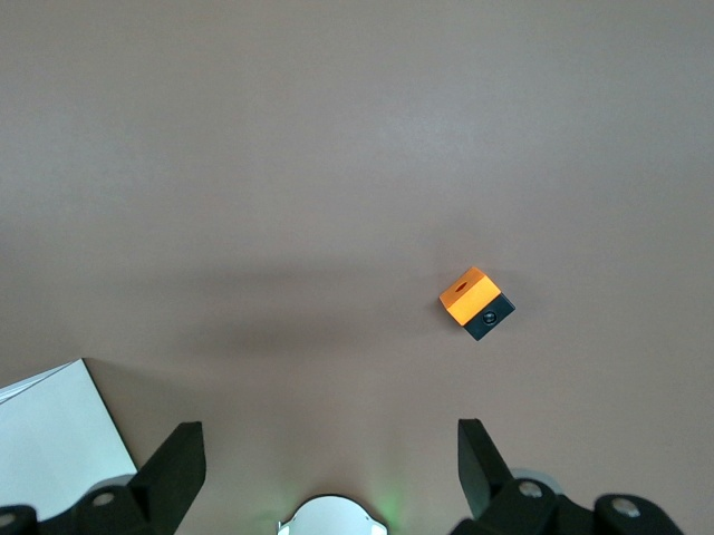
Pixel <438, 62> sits 60 cm from the camera.
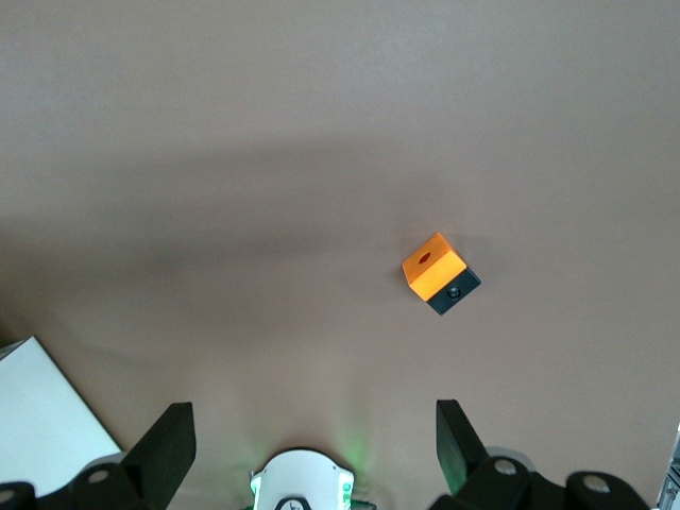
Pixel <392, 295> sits 62 cm from the camera.
